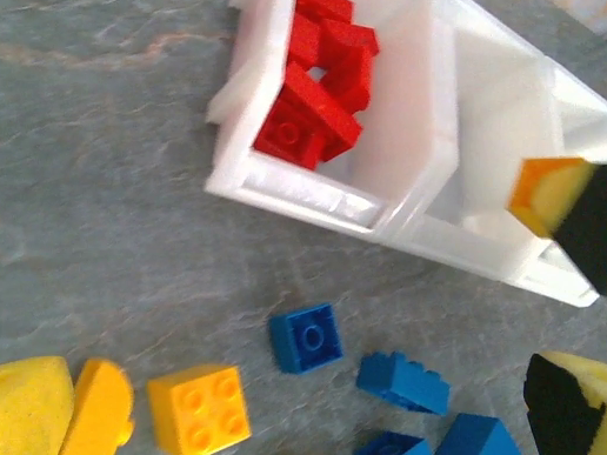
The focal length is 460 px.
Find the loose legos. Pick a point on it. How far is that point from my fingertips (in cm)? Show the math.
Where the fingertips would meet: at (295, 378), depth ≈ 9.4 cm
Loose legos: at (198, 413), depth ≈ 19.6 cm
Forward = object depth - fingertip depth = 19.6 - 9.4 = 10.2 cm
Right of the fingertips ≈ -4.0 cm
Down from the fingertips ≈ 5.3 cm
Total distance = √(forward² + right² + down²) = √(10.2² + (-4.0)² + 5.3²) = 12.2 cm
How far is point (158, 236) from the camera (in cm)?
24.6
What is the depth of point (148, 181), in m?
0.251
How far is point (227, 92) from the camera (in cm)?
25.2
